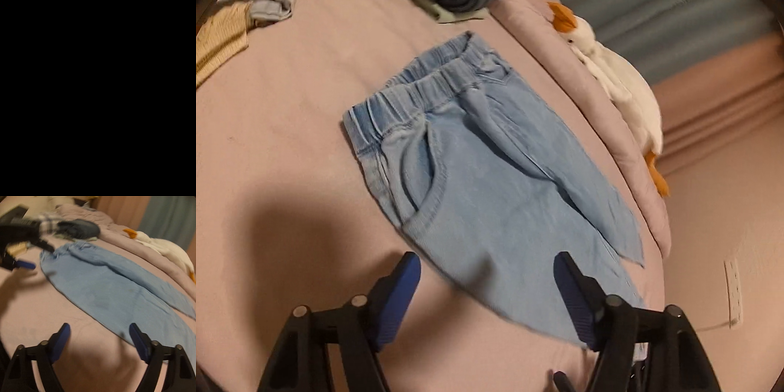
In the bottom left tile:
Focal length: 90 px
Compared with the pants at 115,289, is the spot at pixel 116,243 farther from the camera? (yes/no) Yes.
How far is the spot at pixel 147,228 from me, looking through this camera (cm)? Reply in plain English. From where the picture was taken, the spot at pixel 147,228 is about 88.7 cm away.
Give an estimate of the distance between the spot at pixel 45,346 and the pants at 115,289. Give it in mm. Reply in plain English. The segment joining the spot at pixel 45,346 and the pants at 115,289 has a length of 167 mm.
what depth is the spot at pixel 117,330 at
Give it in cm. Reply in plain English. Relative to the camera, the spot at pixel 117,330 sits at a depth of 12.8 cm.
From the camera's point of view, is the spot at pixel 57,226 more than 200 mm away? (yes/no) Yes.
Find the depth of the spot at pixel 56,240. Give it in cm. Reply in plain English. From the lens, the spot at pixel 56,240 is about 38.3 cm away.
